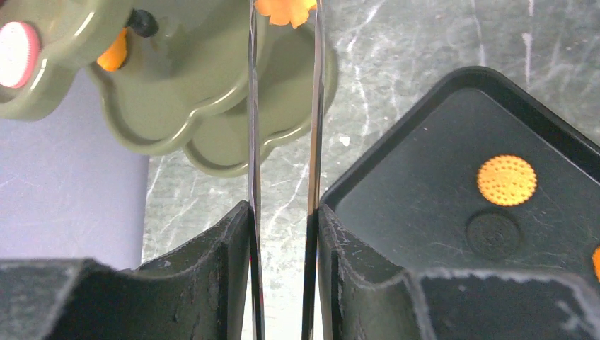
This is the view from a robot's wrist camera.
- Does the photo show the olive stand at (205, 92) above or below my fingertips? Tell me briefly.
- The olive stand at (205, 92) appears above the fingertips in the photo.
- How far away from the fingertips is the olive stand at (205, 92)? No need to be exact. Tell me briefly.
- Something like 18 centimetres.
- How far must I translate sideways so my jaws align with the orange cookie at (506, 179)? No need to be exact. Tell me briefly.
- Probably 20 centimetres to the right.
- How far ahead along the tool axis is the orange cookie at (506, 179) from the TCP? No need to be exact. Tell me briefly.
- Something like 10 centimetres.
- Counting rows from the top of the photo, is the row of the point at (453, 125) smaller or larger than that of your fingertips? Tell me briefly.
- The row number is smaller for the point at (453, 125).
